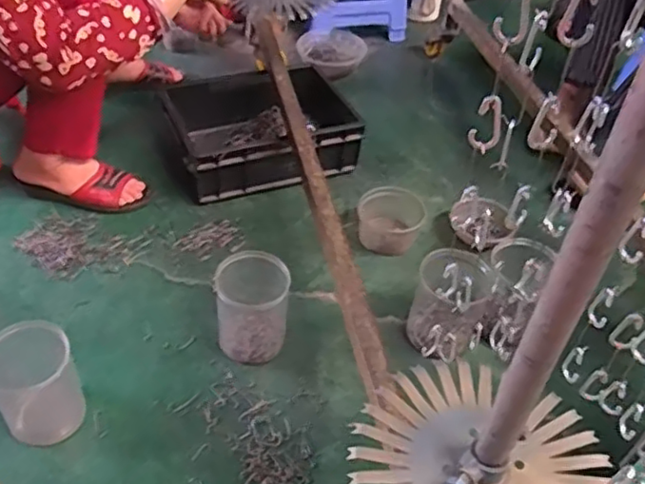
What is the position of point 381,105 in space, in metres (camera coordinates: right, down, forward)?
(0.131, -0.308, 1.442)

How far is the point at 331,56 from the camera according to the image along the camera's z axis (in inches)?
59.28

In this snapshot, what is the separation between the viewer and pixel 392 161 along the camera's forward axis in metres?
1.224

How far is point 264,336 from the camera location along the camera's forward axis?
3.027 ft

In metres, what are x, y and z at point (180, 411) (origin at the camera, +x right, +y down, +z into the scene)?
(-0.194, 0.231, 0.859)

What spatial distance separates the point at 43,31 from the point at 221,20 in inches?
15.49

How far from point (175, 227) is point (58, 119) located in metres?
0.268

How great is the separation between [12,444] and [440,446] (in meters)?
0.572

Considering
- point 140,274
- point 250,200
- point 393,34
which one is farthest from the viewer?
point 393,34

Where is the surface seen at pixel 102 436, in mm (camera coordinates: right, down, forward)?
(-291, 257, 825)

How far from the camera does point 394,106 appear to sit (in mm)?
1448

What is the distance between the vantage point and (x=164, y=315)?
0.981 metres

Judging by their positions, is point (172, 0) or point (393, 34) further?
point (393, 34)

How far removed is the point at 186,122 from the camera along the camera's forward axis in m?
1.279

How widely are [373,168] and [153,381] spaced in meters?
0.597

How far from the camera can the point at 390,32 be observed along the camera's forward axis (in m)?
1.673

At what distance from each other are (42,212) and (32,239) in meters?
0.067

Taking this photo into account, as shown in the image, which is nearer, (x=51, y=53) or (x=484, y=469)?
(x=484, y=469)

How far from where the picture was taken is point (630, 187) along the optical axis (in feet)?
0.999

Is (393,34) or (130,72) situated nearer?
(130,72)

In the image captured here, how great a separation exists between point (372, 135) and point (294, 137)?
0.923ft

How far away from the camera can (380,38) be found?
1.675 metres

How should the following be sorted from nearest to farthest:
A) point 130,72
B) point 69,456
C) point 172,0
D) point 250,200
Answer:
point 69,456 → point 172,0 → point 250,200 → point 130,72
